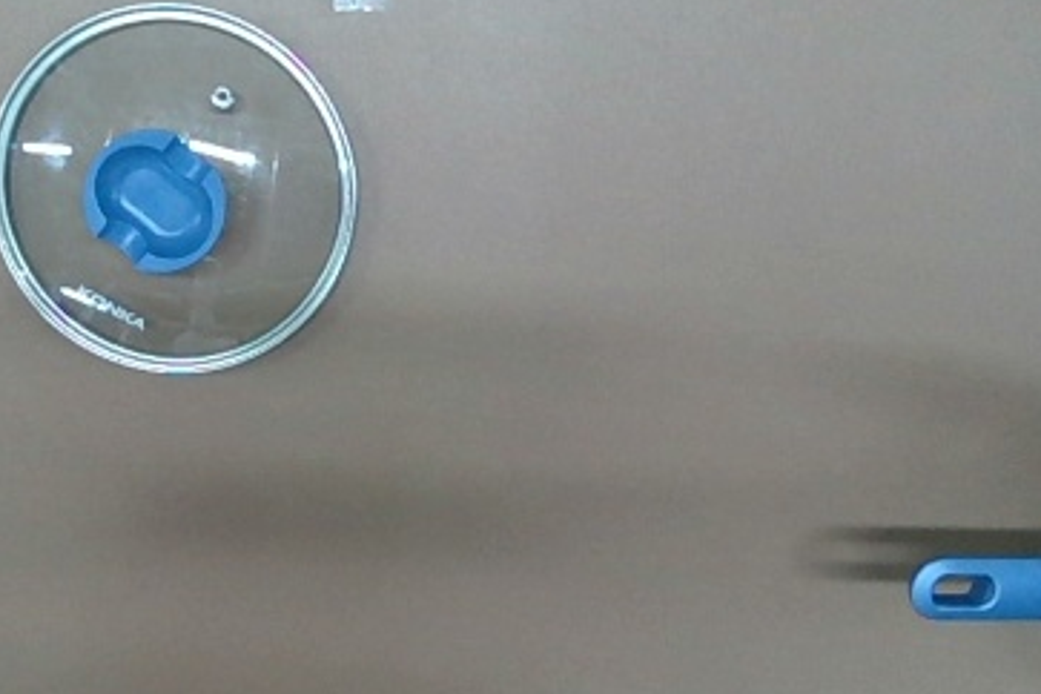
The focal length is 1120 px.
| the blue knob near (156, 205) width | 0.062 metres. |
